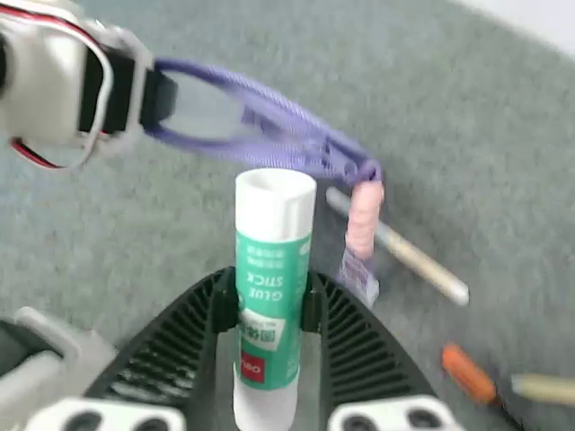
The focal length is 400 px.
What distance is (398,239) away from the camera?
1.131ft

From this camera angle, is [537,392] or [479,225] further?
[479,225]

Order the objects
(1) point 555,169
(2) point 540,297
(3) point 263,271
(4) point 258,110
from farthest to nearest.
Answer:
(1) point 555,169
(2) point 540,297
(4) point 258,110
(3) point 263,271

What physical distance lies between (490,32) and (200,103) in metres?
0.321

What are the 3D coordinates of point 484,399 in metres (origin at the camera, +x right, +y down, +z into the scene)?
(0.133, 0.129, 0.287)

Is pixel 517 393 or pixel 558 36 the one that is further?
pixel 558 36

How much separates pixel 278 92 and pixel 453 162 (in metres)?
0.190

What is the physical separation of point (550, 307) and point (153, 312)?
0.318 meters

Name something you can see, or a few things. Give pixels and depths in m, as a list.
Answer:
- orange pen (467,374): 0.291 m
- green glue stick (272,261): 0.111 m

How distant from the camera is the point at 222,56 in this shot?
45.0cm

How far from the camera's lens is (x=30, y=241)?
0.372 m

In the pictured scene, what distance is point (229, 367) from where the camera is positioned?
0.313 m

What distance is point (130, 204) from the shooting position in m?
0.381

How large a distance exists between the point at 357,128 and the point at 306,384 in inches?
9.41

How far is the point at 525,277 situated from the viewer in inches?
12.96

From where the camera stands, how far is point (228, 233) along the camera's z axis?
362mm

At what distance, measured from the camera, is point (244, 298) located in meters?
0.119

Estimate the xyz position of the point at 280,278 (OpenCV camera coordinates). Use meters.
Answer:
(-0.004, 0.018, 0.114)
